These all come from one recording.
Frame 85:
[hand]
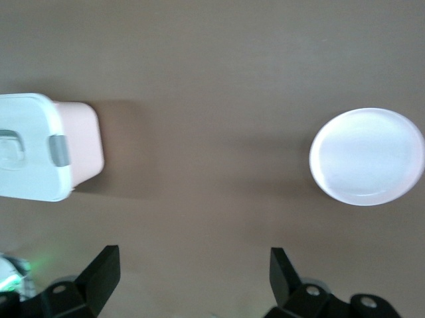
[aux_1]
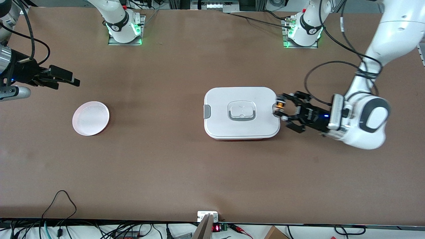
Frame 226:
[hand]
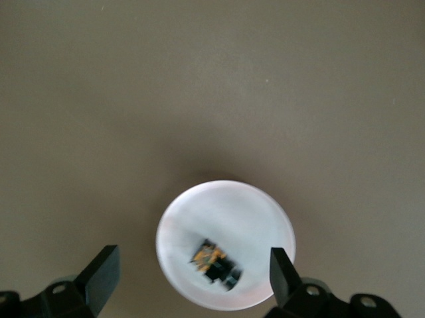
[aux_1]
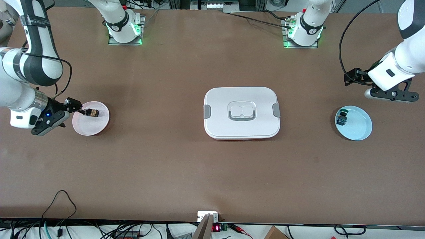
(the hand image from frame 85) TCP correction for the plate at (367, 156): right: 12 in, up: 1 in
